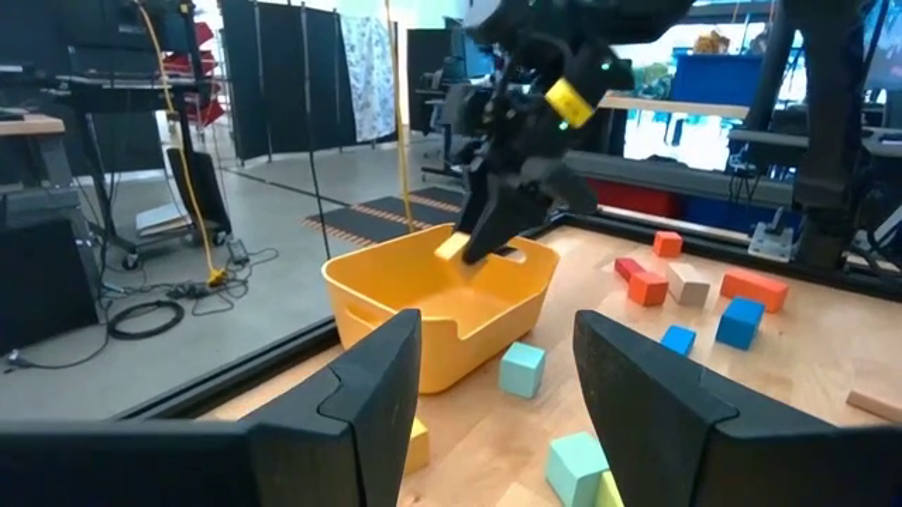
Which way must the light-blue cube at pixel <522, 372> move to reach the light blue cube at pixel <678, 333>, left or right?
right
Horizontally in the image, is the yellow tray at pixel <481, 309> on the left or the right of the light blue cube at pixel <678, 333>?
left
